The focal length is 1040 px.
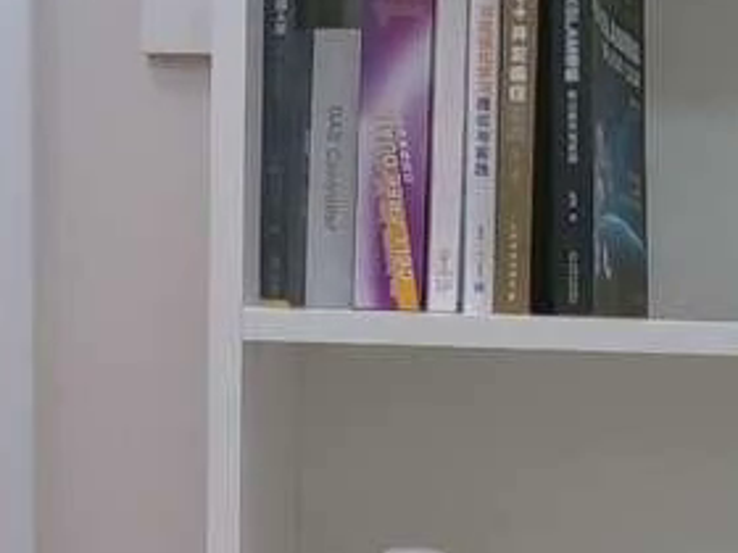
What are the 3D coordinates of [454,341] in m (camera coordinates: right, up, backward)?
(0.047, -0.036, -0.560)

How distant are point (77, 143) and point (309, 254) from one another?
0.281 metres

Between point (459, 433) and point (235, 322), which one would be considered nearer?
point (235, 322)

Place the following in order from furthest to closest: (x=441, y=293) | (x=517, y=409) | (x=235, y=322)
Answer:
(x=517, y=409), (x=441, y=293), (x=235, y=322)

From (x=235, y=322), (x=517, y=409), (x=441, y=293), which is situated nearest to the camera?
(x=235, y=322)

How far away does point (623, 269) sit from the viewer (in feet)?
2.292

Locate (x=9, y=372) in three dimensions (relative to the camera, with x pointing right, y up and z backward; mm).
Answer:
(-280, -77, -825)

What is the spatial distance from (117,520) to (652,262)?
46.6cm

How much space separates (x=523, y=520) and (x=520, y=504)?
0.013 m

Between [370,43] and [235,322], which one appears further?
[370,43]

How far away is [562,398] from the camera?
2.588ft

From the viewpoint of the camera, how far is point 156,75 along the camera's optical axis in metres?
0.834

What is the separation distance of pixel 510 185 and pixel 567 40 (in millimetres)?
90

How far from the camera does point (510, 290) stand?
601 mm

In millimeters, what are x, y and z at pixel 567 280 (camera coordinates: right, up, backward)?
(116, -3, -602)

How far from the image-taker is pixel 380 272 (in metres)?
0.630

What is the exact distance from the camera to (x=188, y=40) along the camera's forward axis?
827 millimetres

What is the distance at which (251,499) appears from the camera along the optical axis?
59.8cm

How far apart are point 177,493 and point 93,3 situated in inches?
15.07

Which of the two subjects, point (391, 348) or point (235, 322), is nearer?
point (235, 322)

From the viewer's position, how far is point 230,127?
22.52 inches

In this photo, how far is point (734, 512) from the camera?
77.5cm

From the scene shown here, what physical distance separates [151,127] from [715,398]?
1.584 ft
